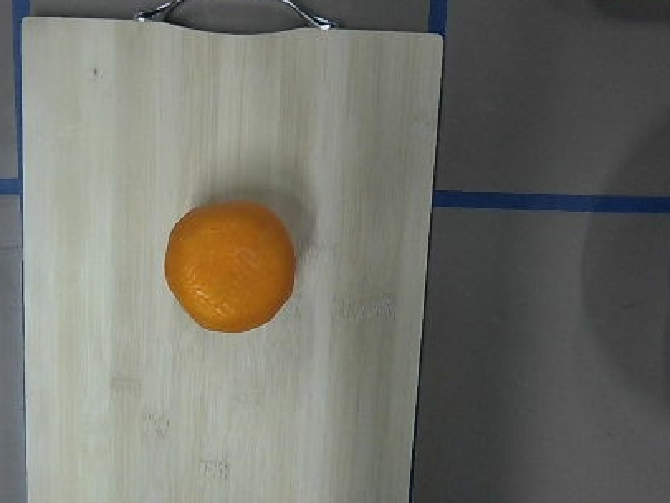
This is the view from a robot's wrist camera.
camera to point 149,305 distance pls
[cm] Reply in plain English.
Depth: 45.7cm.
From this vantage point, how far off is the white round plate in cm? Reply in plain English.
There isn't a white round plate in this view.
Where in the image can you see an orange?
227,265
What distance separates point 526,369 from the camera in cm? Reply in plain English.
The camera is 48.7cm from point 526,369.
